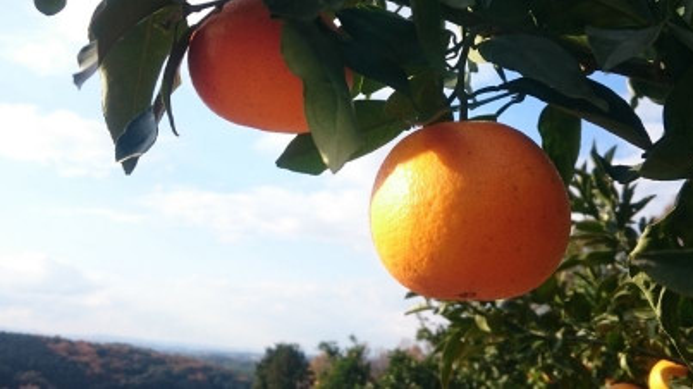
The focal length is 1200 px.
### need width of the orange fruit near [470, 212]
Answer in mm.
That'd be about 81 millimeters.

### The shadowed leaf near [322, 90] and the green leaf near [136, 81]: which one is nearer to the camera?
The shadowed leaf is closer to the camera.

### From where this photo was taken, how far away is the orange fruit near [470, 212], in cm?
Roughly 48.7 centimeters.

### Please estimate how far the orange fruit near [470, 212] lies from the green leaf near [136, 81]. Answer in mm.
My estimate is 168 millimeters.

